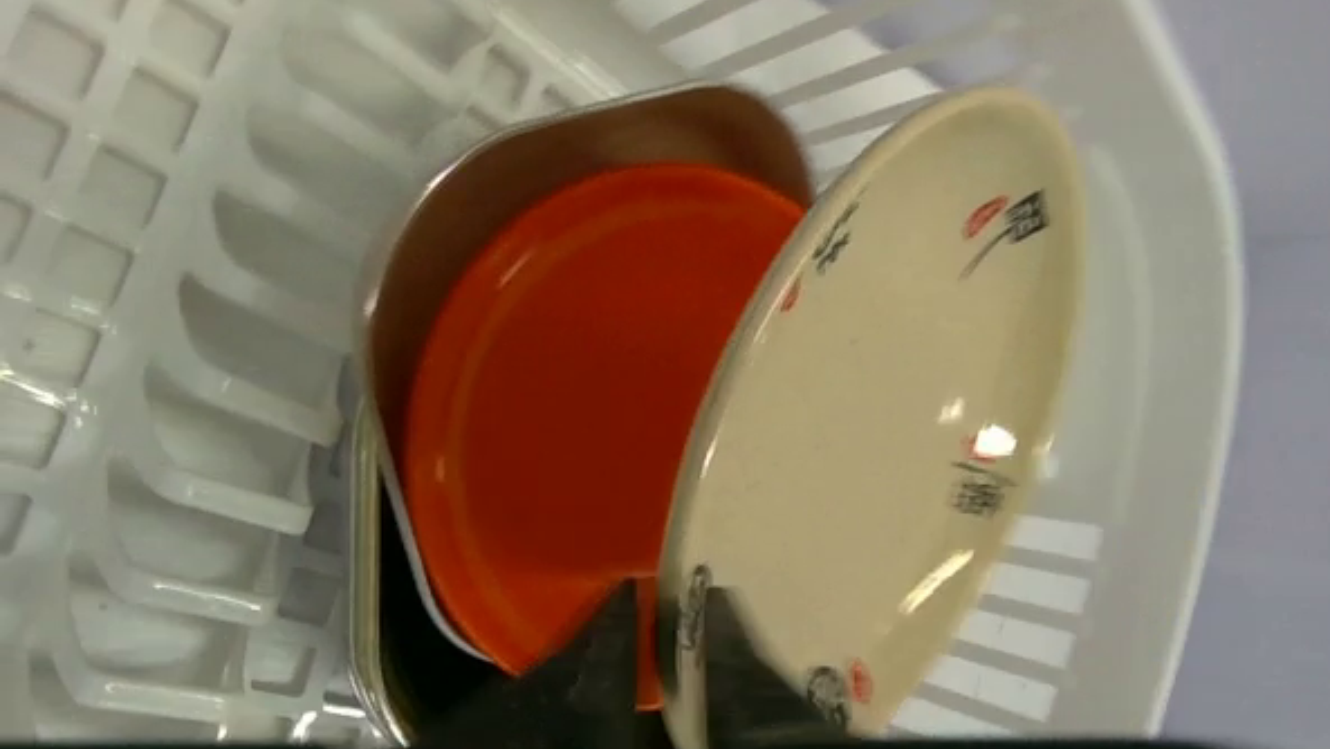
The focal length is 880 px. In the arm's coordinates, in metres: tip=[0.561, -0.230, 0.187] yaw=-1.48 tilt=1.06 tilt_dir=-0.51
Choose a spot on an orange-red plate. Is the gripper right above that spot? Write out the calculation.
Orange-red plate: pixel (559, 407)
Going straight down, the gripper lands at: (451, 557)
Error right in the image ≈ 0.025 m
Error up in the image ≈ 0.035 m
Image right, in the arm's axes = (cos(yaw), sin(yaw)) = (cos(-1.48), sin(-1.48)) = (0.091, -0.996)
Image up, in the arm's axes = (-sin(yaw), cos(yaw)) = (0.996, 0.091)
Move = error right × image right + error up × image up = 0.025 × (0.091, -0.996) + 0.035 × (0.996, 0.091) = (0.037, -0.022) m
Goal = tip + move = (0.561, -0.230) + (0.037, -0.022) = (0.598, -0.252) m
Distance to move = √(0.037² + (-0.022)²) = 0.043 m
Lined up (within 0.02 m)? 0.043 ≥ 0.02, so no
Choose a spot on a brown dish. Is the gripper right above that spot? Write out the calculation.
Brown dish: pixel (676, 111)
Going straight down, the gripper lands at: (451, 557)
Error right in the image ≈ 0.041 m
Error up in the image ≈ 0.102 m
Image right, in the arm's axes = (cos(yaw), sin(yaw)) = (cos(-1.48), sin(-1.48)) = (0.091, -0.996)
Image up, in the arm's axes = (-sin(yaw), cos(yaw)) = (0.996, 0.091)
Move = error right × image right + error up × image up = 0.041 × (0.091, -0.996) + 0.102 × (0.996, 0.091) = (0.105, -0.032) m
Goal = tip + move = (0.561, -0.230) + (0.105, -0.032) = (0.666, -0.262) m
Distance to move = √(0.105² + (-0.032)²) = 0.110 m
Lined up (within 0.02 m)? 0.110 ≥ 0.02, so no
